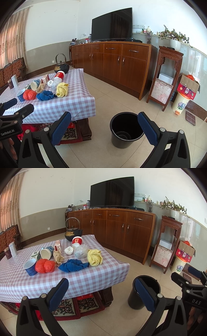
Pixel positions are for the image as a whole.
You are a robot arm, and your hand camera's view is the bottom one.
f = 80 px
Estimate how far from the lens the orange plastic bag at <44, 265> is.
266 millimeters
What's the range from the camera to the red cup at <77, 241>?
461 millimeters
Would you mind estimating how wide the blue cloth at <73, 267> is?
51 millimeters
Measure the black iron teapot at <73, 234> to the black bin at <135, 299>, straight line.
669 millimeters
